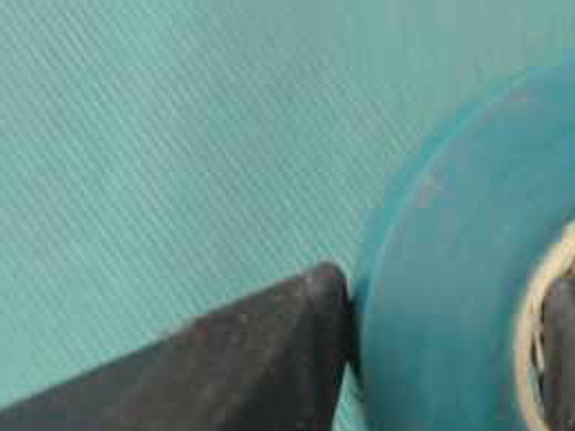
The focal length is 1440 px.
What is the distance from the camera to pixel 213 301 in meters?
0.22

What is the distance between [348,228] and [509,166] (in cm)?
7.2

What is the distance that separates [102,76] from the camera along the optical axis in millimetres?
222

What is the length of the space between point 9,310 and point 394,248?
0.281 feet

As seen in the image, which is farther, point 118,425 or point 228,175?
point 228,175

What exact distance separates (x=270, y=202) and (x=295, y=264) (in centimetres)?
1.0

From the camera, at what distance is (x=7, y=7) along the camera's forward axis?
0.22 m

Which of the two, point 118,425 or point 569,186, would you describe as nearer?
point 118,425

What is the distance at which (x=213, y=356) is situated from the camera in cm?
12.0

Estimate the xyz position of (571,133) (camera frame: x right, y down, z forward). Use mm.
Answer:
(30, -9, 148)

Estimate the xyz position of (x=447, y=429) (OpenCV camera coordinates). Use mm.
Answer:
(16, 22, 147)

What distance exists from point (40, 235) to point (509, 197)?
92 mm

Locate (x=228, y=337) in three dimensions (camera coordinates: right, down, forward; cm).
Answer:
(-0.5, 1.1, 12.7)

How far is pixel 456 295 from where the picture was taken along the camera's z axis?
0.15 meters

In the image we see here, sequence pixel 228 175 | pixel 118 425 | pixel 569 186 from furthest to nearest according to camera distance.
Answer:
pixel 228 175 > pixel 569 186 > pixel 118 425

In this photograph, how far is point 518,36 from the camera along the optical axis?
22.5 cm

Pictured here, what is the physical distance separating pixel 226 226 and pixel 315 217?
0.01 metres

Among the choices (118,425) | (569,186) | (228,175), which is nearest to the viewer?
(118,425)

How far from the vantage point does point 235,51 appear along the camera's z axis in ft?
0.73

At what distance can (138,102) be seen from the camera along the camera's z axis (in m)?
0.22

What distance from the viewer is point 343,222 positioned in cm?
21.9

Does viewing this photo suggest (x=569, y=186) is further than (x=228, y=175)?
No

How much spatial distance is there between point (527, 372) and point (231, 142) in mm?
84
